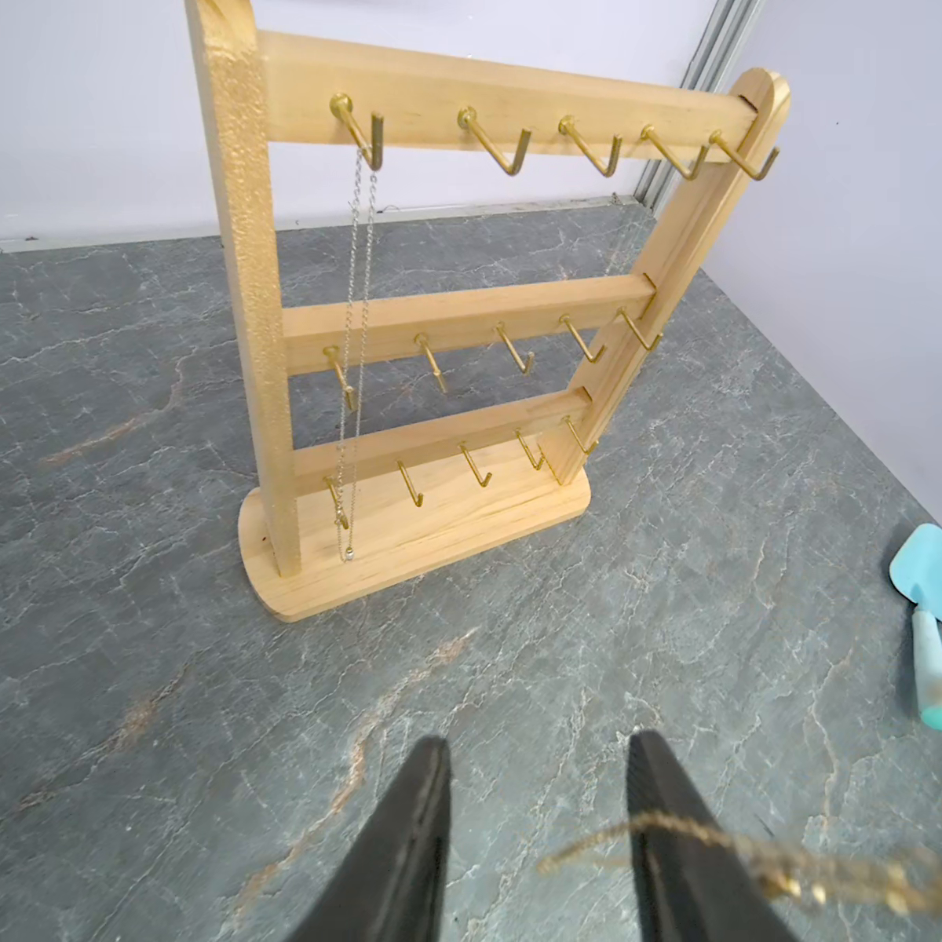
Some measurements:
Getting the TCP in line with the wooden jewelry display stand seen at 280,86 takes 2.6 inches to the left and 4.3 inches up.
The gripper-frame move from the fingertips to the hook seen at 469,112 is 0.8 inches to the left, 4.2 inches up and 5.4 inches forward.
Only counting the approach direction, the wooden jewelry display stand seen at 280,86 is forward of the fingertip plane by 4.2 inches.
